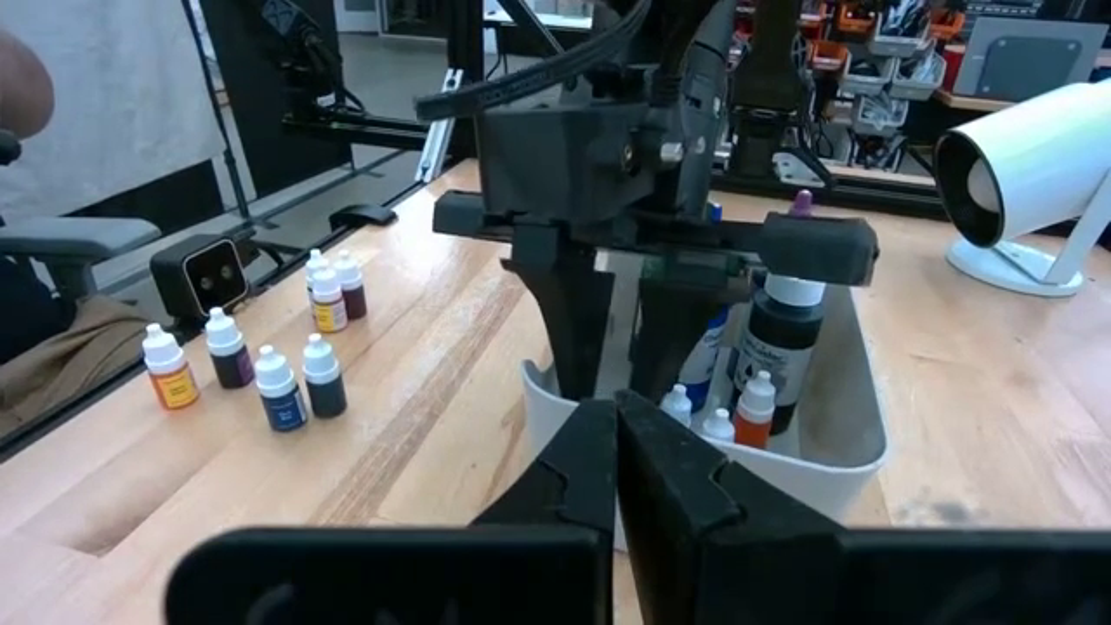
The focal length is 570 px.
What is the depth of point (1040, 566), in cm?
3.6
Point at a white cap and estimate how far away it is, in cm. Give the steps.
Position in the image: (322, 365)
Opposite edges: (321, 335), (321, 382)
Apparent span = 382 - 335 = 47 px
Actual span ~ 2.5 cm
Depth = focal length * actual span / apparent span = 570 * 2.5 / 47 = 30.3 cm
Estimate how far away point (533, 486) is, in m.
0.07
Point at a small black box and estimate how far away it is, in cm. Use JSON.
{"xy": [198, 276], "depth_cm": 36.7}
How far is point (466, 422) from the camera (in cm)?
31.3
